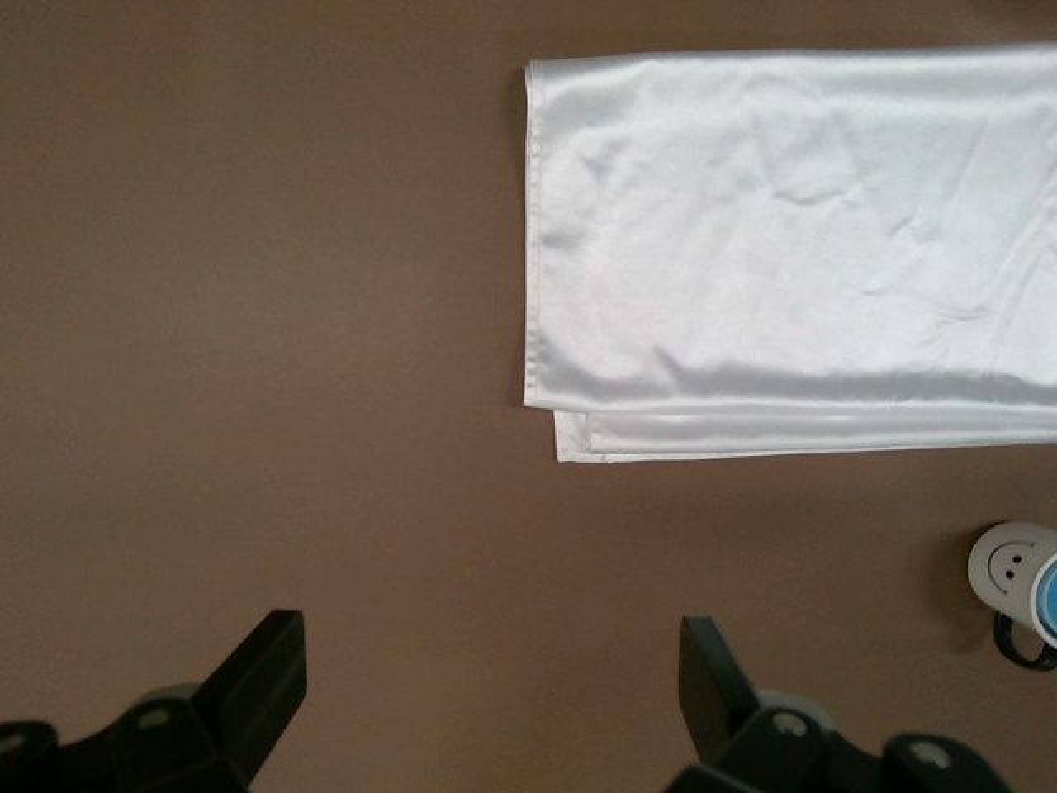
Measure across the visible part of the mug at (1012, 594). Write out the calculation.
Actual size: about 12.5 cm
Opposite edges: (1012, 522), (1012, 660)
Size in the image = 660 - 522 = 138 px
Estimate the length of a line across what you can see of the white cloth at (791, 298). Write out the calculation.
Actual size: about 35.8 cm
Opposite edges: (786, 52), (795, 452)
Size in the image = sqrt((795 - 786)^2 + (452 - 52)^2) = 400 px
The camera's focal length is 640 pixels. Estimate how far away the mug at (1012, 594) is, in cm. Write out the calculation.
Distance from the camera = focal length * actual size / size in the image = 640 * 12.5 / 138 = 58.0 cm
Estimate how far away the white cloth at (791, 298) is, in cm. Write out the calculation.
Distance from the camera = focal length * actual size / size in the image = 640 * 35.8 / 400 = 57.3 cm
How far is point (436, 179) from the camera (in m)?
0.576
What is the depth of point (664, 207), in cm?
57.6
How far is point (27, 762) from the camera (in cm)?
9.4
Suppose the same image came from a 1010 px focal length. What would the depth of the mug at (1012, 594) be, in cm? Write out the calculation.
Distance from the camera = focal length * actual size / size in the image = 1010 * 12.5 / 138 = 91.5 cm
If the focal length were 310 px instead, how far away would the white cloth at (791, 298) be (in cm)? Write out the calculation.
Distance from the camera = focal length * actual size / size in the image = 310 * 35.8 / 400 = 27.7 cm
